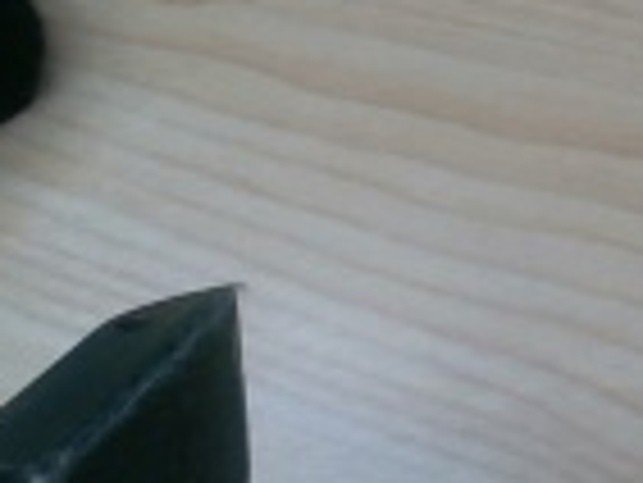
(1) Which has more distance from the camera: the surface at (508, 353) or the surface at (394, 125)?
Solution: surface at (394, 125)
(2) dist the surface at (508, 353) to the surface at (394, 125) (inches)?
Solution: 2.3
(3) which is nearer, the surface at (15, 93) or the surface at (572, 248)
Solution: surface at (572, 248)
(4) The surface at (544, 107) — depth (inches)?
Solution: 7.3
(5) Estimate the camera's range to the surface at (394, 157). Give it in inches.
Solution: 7.2
